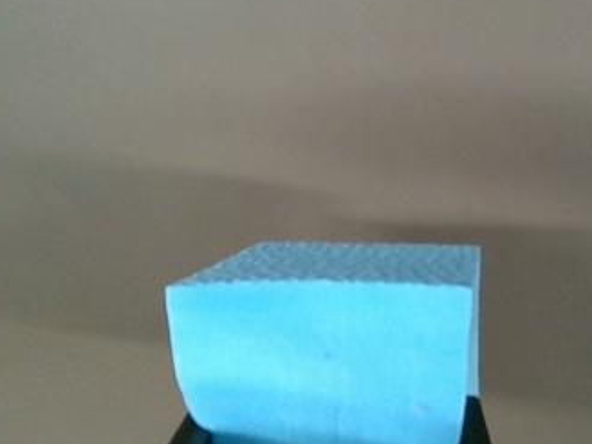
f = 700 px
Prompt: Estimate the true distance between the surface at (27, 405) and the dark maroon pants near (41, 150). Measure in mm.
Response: I can't find the dark maroon pants in this picture.

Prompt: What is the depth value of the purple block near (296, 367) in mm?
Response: I don't see a purple block.

